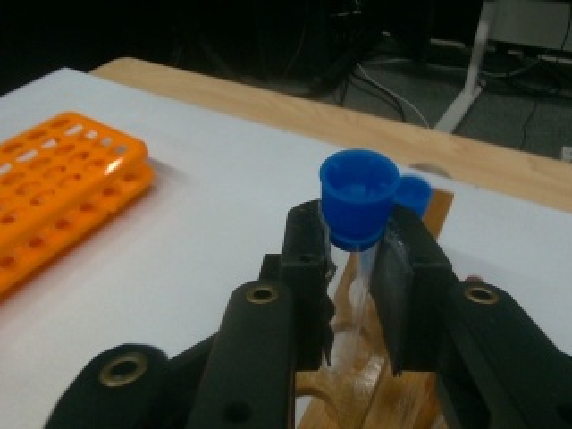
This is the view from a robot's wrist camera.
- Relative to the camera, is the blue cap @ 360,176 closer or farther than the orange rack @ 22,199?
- closer
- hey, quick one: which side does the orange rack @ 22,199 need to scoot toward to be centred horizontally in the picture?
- right
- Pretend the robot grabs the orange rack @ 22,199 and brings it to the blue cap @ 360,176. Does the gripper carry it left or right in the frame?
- right
